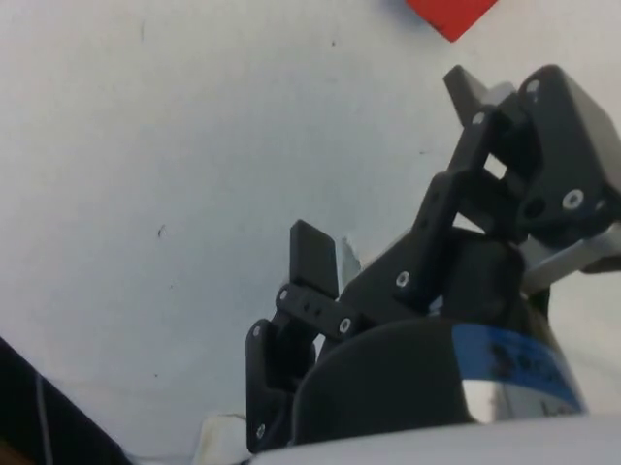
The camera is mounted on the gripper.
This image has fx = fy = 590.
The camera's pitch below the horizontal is 49°.
